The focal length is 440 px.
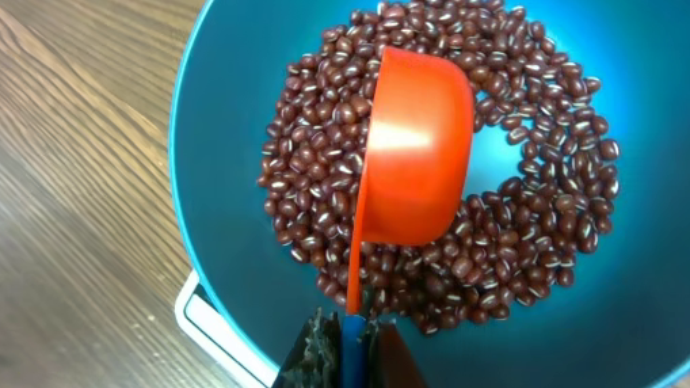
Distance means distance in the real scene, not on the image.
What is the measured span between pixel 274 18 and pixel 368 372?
132 millimetres

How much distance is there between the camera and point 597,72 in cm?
15.8

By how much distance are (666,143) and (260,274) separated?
140 mm

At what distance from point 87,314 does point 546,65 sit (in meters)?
0.275

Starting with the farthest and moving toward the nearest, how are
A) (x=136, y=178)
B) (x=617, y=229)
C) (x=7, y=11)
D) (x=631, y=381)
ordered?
(x=7, y=11)
(x=136, y=178)
(x=617, y=229)
(x=631, y=381)

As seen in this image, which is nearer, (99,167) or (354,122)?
(354,122)

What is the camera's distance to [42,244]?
27.8 centimetres

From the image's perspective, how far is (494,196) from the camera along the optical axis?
16.4 cm

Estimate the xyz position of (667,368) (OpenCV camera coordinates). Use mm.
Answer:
(74, 40, 98)

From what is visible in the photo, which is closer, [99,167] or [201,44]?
[201,44]

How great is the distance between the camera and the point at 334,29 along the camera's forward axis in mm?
179

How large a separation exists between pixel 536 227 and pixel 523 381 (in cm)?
5.5

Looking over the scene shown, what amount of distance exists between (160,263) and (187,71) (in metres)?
0.148

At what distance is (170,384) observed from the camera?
0.244 meters

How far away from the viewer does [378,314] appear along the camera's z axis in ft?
0.535

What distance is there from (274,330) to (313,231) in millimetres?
45

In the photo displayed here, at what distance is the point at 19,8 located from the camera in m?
0.306

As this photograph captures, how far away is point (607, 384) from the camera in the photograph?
106mm

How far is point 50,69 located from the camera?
292 mm

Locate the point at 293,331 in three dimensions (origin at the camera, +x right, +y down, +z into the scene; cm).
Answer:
(-1.6, 4.3, 13.9)

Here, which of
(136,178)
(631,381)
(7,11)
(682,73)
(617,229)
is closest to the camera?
(631,381)

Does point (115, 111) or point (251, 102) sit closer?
point (251, 102)

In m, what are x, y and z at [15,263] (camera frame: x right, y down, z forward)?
(-0.204, 0.043, 0.281)
